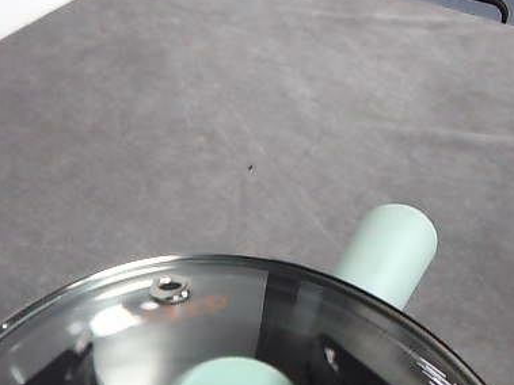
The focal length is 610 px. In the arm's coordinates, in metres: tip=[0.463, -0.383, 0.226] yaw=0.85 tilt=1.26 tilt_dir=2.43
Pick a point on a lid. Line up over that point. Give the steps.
Lid: at (163, 316)
Spot straight below the gripper: (207, 358)
Error right in the picture: about -0.013 m
Error up in the picture: about 0.048 m
Picture right, in the arm's axes = (cos(yaw), sin(yaw)) = (cos(0.85), sin(0.85)) = (0.660, 0.751)
Picture up, in the arm's axes = (-sin(yaw), cos(yaw)) = (-0.751, 0.660)
Move = error right * picture right + error up * picture up = -0.013 * (0.660, 0.751) + 0.048 * (-0.751, 0.660) = (-0.045, 0.022) m
New position = tip + move = (0.463, -0.383) + (-0.045, 0.022) = (0.418, -0.361) m
Distance to move = sqrt((-0.045)^2 + 0.022^2) = 0.050 m
Already lined up (within 0.02 m)? 0.050 >= 0.02, so no
